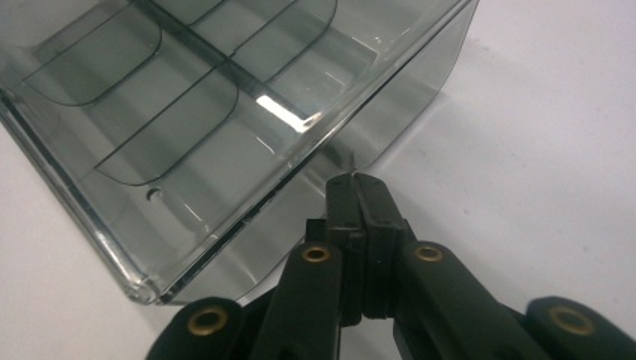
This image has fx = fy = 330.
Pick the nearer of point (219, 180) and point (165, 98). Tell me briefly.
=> It looks like point (219, 180) is nearer.
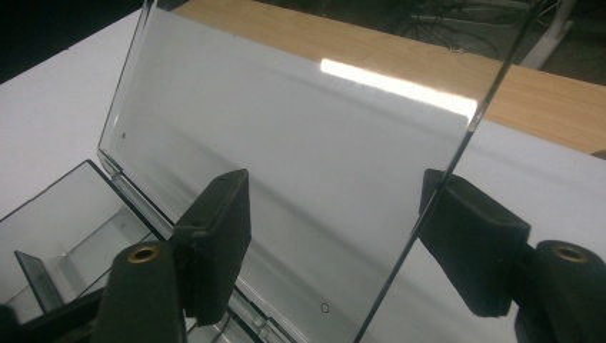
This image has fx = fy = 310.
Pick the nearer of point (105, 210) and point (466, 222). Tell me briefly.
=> It looks like point (466, 222) is nearer.
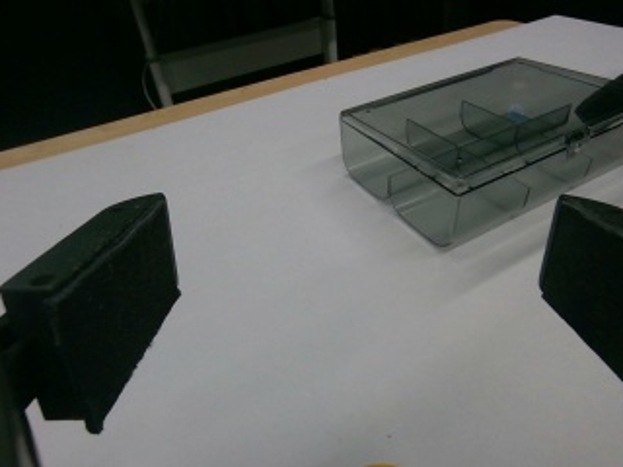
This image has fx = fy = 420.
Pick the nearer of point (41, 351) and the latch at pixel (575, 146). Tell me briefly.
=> It looks like point (41, 351) is nearer.
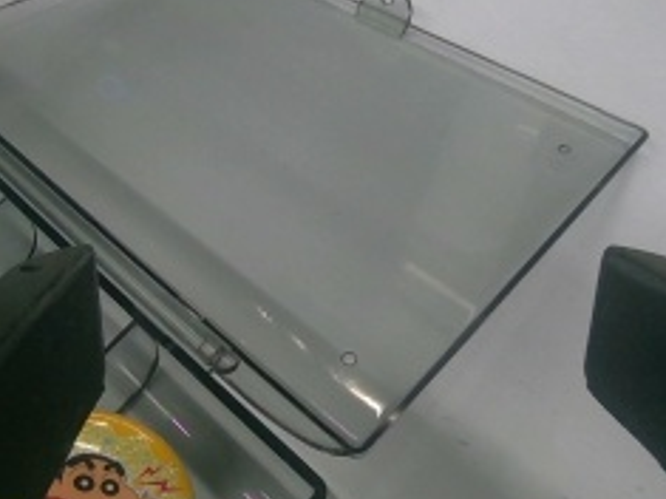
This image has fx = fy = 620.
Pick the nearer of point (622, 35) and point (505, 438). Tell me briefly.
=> It looks like point (505, 438) is nearer.
